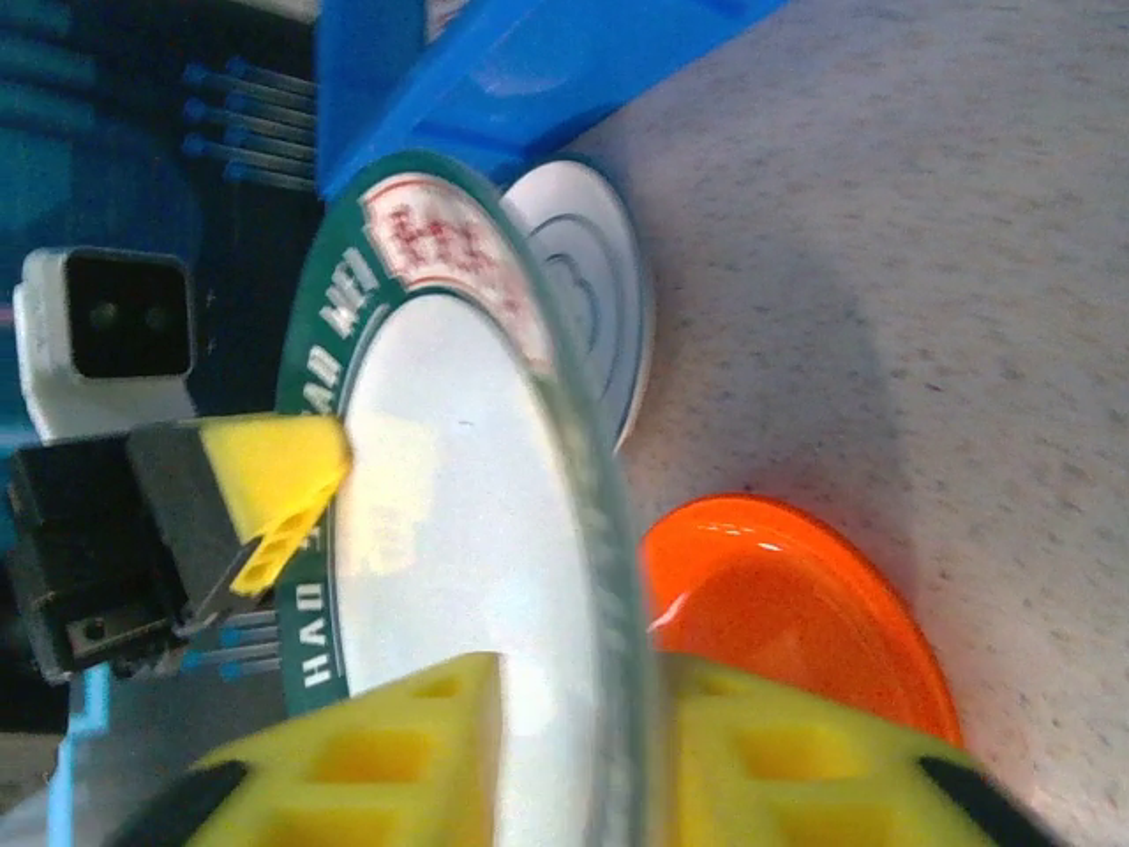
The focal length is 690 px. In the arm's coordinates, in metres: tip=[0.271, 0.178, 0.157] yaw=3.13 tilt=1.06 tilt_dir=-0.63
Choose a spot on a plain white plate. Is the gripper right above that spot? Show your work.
Plain white plate: pixel (591, 302)
Going straight down, the gripper lands at: (1052, 585)
Gap right in the picture ≈ -0.186 m
Gap up in the picture ≈ 0.115 m
Picture right, in the arm's axes = (cos(yaw), sin(yaw)) = (cos(3.13), sin(3.13)) = (-1.000, 0.012)
Picture up, in the arm's axes = (-sin(yaw), cos(yaw)) = (-0.012, -1.000)
Move = gap right * picture right + gap up * picture up = -0.186 * (-1.000, 0.012) + 0.115 * (-0.012, -1.000) = (0.185, -0.117) m
New position = tip + move = (0.271, 0.178) + (0.185, -0.117) = (0.456, 0.061) m
Distance to move = sqrt(0.185^2 + (-0.117)^2) = 0.219 m
Lined up (within 0.02 m)? 0.219 >= 0.02, so no
